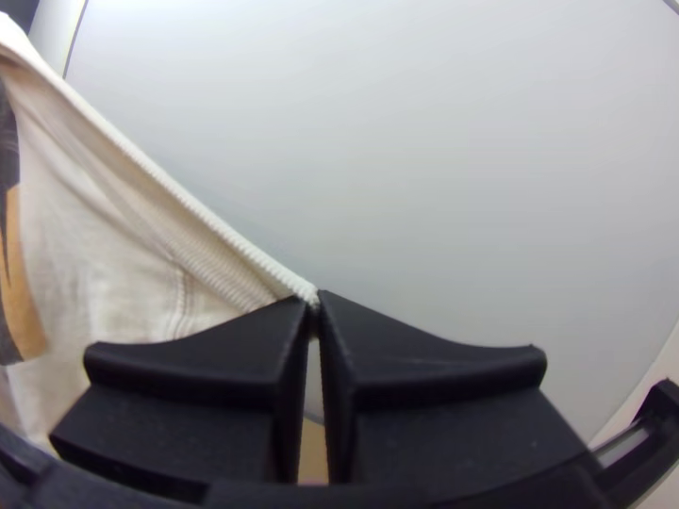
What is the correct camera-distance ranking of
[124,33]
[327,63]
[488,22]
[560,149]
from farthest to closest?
[124,33] > [327,63] > [560,149] > [488,22]

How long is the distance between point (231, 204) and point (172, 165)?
0.156 metres

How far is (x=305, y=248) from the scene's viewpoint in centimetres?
55.5

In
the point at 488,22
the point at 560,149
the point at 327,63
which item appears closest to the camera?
the point at 488,22

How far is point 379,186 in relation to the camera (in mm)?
492

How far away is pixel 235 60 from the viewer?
0.474m

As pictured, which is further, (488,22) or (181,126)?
(181,126)

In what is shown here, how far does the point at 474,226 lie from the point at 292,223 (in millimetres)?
300

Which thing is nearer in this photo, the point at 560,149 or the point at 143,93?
the point at 560,149

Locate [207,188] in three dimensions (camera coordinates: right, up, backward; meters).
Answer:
(-0.248, 0.120, -0.563)

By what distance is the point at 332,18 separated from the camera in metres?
0.415

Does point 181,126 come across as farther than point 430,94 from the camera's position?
Yes

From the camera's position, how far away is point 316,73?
1.494ft

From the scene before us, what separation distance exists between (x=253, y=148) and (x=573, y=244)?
569 millimetres

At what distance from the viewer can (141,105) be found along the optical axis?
1.753 feet

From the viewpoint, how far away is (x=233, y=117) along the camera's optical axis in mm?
510

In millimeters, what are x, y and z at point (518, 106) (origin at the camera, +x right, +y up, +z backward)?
(261, 202, -377)

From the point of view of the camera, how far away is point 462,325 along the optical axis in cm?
52.5

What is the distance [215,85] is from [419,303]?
1.731ft

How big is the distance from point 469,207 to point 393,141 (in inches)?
6.03

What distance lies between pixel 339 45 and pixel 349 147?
6.59 inches

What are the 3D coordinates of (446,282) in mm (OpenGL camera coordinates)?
(174, -48, -509)

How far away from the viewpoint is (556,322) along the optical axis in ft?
1.580
